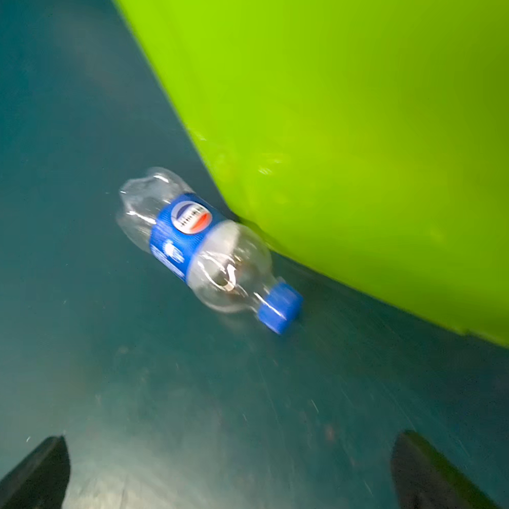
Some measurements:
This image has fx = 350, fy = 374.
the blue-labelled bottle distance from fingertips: 5.9 in
